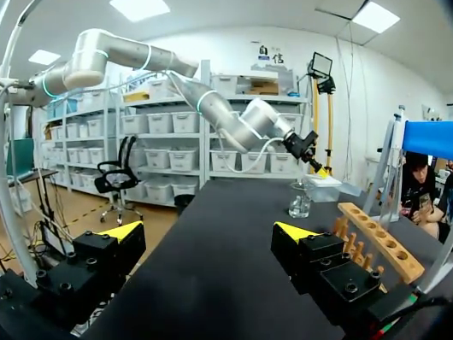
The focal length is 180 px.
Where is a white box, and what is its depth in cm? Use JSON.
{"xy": [185, 121], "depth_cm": 196.1}
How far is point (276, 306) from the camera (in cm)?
16.6
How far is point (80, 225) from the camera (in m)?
1.557
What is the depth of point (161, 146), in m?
2.420
